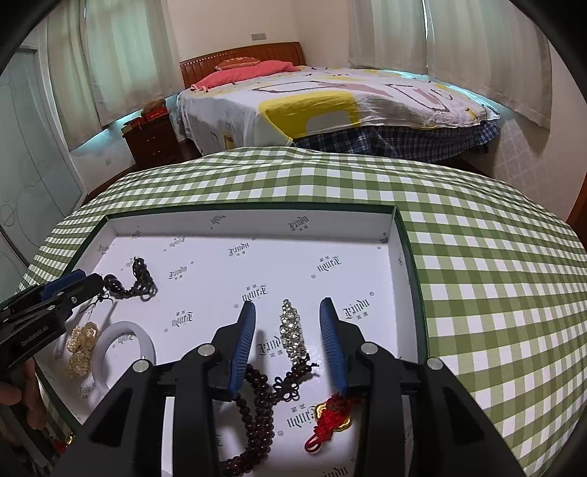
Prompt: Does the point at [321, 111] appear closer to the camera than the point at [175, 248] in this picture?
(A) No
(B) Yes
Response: A

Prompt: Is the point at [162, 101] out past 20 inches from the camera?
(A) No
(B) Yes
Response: B

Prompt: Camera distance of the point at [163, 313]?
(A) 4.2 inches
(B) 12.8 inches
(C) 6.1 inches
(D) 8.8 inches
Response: C

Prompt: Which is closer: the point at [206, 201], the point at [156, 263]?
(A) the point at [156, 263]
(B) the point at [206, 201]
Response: A

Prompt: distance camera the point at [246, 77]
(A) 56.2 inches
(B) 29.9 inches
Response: A

